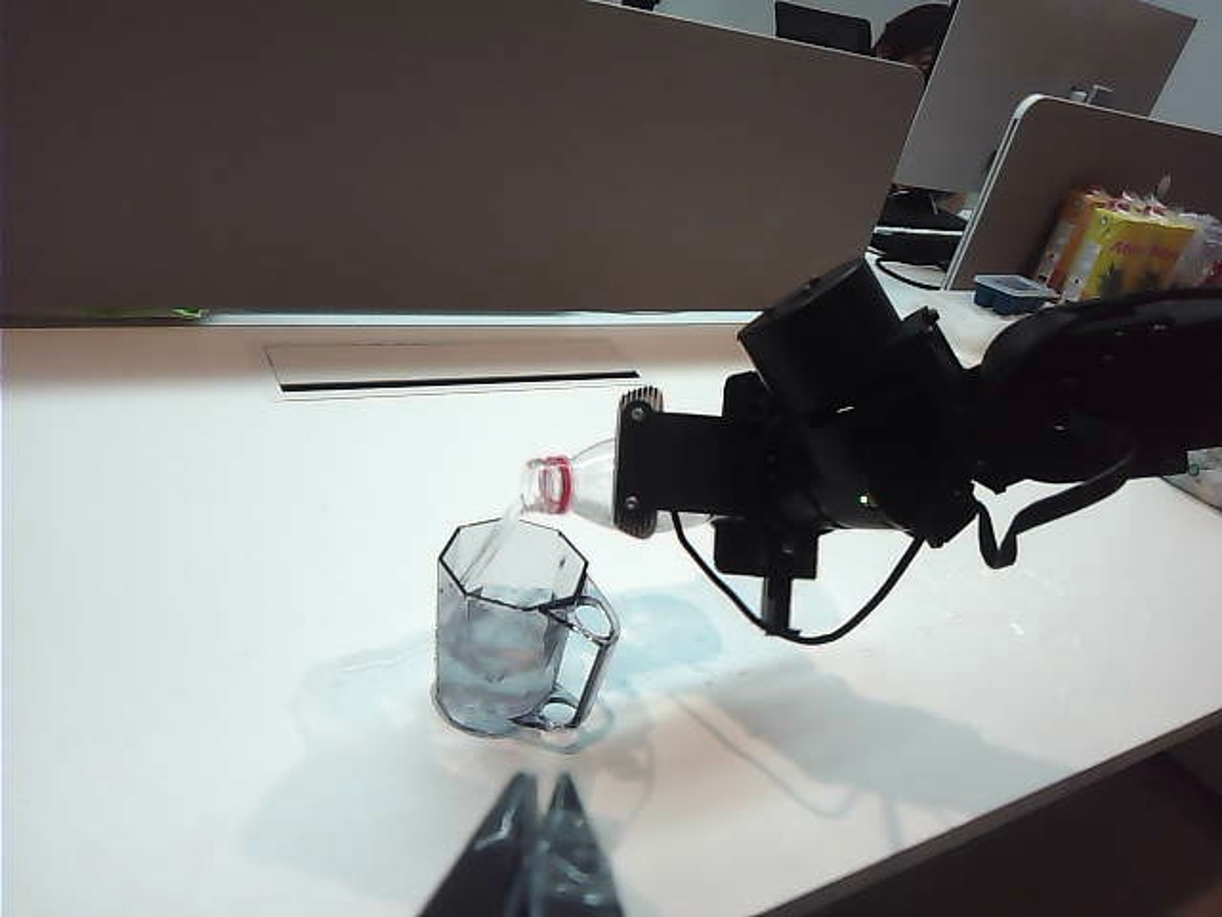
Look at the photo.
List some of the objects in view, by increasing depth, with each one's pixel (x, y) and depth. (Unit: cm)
- clear glass mug: [512, 591]; 51.2 cm
- yellow drink carton: [1112, 255]; 124.2 cm
- yellow drink carton: [1171, 235]; 124.8 cm

